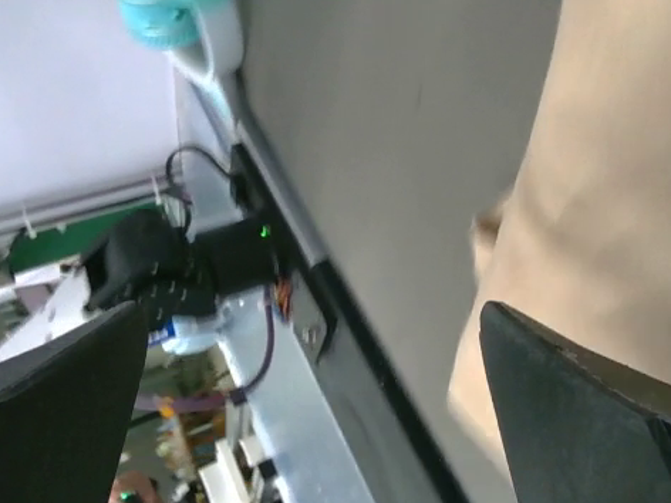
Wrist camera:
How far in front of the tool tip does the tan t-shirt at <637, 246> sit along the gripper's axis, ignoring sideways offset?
0.5 centimeters.
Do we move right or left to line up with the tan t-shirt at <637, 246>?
Right.
